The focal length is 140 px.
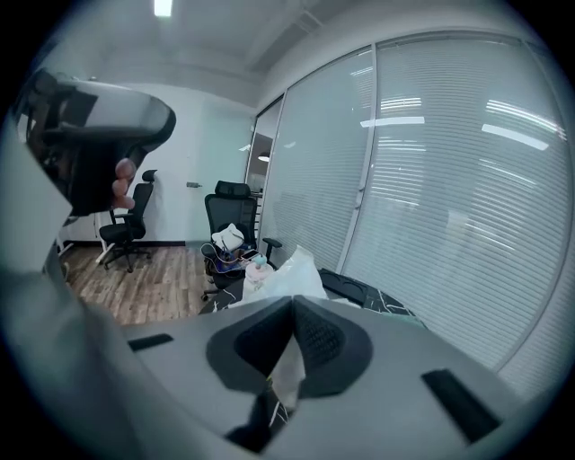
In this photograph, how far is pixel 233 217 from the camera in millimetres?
1278

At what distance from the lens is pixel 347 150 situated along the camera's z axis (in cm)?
72.0

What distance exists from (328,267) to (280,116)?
162.5cm

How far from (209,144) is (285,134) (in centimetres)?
133.9

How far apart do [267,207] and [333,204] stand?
0.83 m

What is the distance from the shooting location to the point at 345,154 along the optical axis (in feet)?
2.40

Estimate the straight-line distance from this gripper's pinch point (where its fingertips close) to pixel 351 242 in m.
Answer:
0.70

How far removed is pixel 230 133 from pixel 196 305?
239.8 cm

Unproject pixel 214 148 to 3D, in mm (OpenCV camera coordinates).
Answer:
(-1191, -1236, 1766)

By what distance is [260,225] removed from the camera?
1589mm

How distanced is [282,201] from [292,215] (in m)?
0.20

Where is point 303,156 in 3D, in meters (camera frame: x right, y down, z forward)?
(0.100, -0.576, 1.017)

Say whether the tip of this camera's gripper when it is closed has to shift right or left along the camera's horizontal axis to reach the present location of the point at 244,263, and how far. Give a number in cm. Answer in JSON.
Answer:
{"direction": "left", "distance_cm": 34.7}

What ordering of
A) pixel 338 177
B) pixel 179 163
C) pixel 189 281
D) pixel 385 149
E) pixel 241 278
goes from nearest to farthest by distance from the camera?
pixel 385 149, pixel 338 177, pixel 241 278, pixel 189 281, pixel 179 163

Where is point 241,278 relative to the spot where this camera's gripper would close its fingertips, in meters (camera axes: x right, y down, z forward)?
(-0.355, 0.313, 0.815)

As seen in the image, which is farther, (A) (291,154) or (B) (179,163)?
(B) (179,163)

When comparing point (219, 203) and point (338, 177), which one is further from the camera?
point (219, 203)

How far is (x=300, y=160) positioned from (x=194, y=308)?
1.60 meters

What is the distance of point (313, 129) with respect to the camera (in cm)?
92.7

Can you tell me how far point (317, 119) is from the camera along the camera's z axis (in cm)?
88.6

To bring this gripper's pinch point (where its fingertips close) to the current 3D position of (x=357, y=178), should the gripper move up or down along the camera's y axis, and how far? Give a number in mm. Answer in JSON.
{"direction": "up", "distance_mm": 329}

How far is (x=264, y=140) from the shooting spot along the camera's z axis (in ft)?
6.88

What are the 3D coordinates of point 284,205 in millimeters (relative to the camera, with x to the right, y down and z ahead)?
(-59, -206, 1214)

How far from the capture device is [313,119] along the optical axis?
0.92 m

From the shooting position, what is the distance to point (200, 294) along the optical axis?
1.15 m

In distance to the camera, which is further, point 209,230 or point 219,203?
point 209,230

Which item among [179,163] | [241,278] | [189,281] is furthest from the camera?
[179,163]
